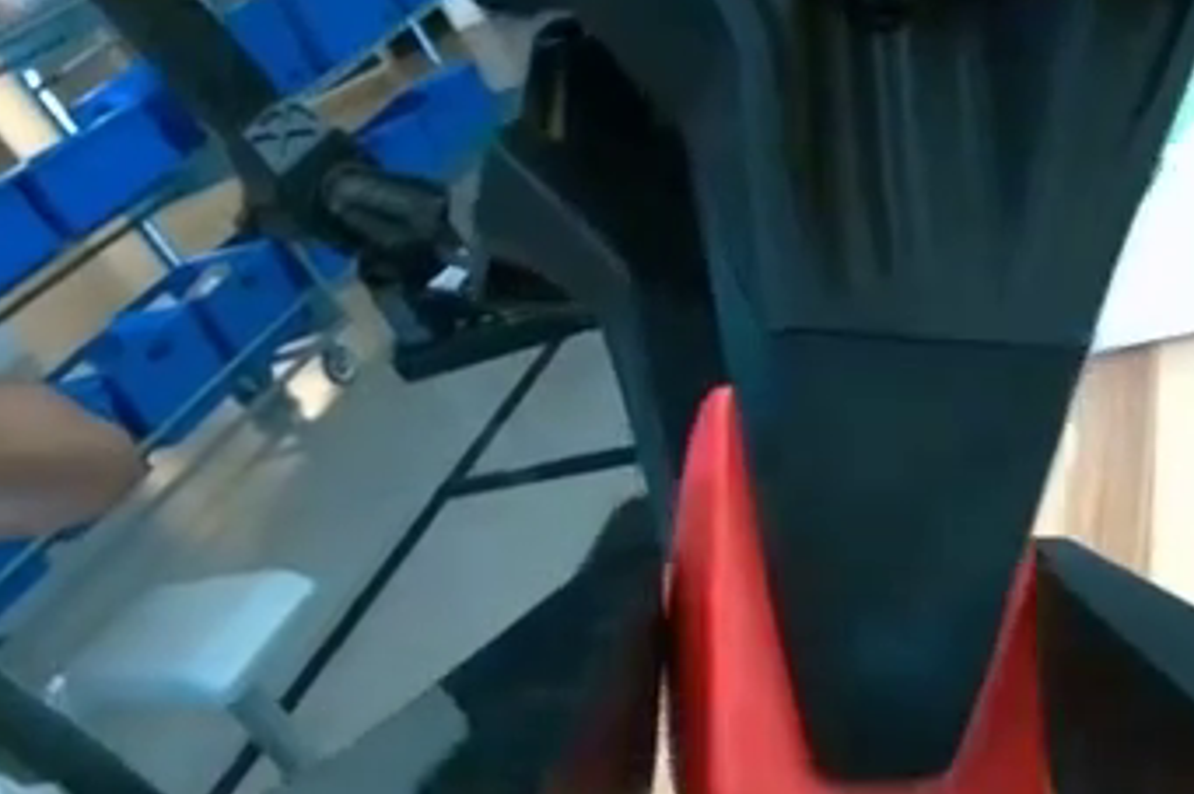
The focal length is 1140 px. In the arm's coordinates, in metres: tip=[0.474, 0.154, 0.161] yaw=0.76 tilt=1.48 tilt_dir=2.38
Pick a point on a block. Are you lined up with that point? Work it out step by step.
Block: at (737, 715)
Spot straight below the gripper: (841, 583)
Error right in the image ≈ -0.009 m
Error up in the image ≈ -0.019 m
Image right, in the arm's axes = (cos(yaw), sin(yaw)) = (cos(0.76), sin(0.76)) = (0.725, 0.689)
Image up, in the arm's axes = (-sin(yaw), cos(yaw)) = (-0.689, 0.725)
Move = error right × image right + error up × image up = -0.009 × (0.725, 0.689) + (-0.019) × (-0.689, 0.725) = (0.007, -0.020) m
New position = tip + move = (0.474, 0.154) + (0.007, -0.020) = (0.481, 0.134) m
Distance to move = √(0.007² + (-0.020)²) = 0.021 m
Lined up (within 0.02 m)? 0.021 ≥ 0.02, so no
